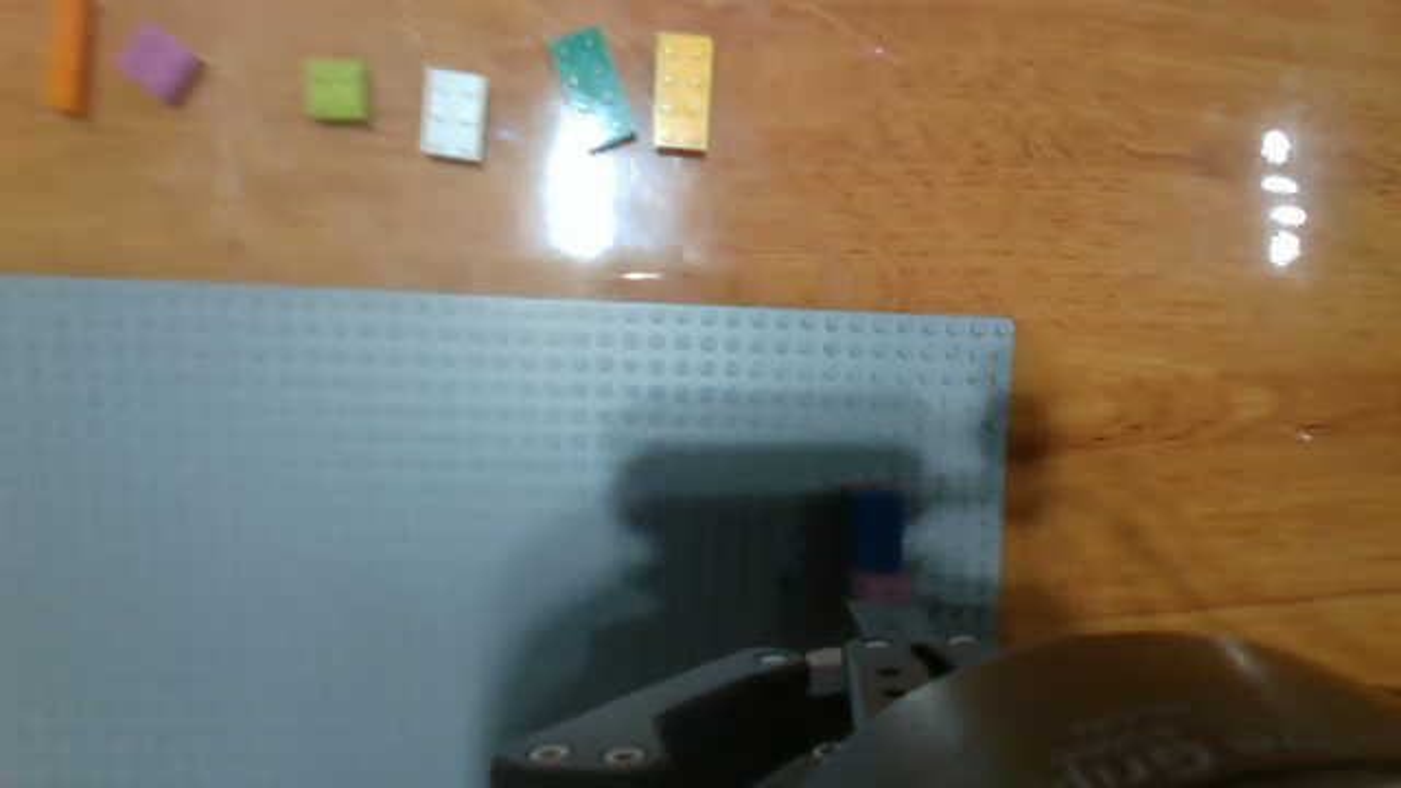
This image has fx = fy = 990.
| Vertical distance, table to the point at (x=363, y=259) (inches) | 0.0 |
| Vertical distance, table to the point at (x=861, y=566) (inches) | 0.9 |
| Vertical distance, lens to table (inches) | 12.3 |
